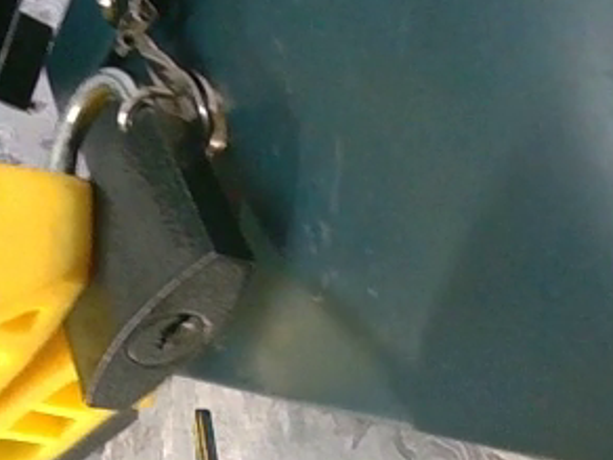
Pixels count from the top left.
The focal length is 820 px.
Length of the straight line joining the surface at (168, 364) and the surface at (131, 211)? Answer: About 2.3 centimeters, straight-line.
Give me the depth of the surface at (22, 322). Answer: About 11.0 centimeters from the camera.
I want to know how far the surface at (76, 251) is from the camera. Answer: 11.1 centimeters or so.
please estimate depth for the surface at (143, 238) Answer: 10.6 centimeters from the camera.
